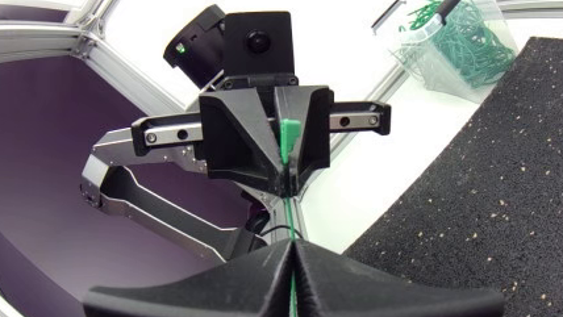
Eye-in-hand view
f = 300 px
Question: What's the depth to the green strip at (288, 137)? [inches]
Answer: 3.9

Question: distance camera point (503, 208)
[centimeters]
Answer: 26.6

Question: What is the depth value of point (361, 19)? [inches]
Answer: 28.0

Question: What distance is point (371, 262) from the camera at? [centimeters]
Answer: 40.0

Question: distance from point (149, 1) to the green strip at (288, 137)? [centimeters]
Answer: 78.9

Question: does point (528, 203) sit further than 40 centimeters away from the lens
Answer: no

